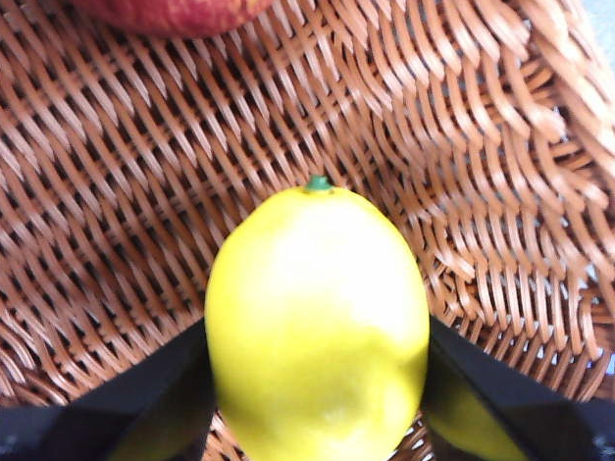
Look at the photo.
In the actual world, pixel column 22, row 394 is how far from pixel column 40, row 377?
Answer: 0.007 m
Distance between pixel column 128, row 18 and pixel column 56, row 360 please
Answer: 0.107 m
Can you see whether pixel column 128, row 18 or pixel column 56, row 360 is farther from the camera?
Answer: pixel column 56, row 360
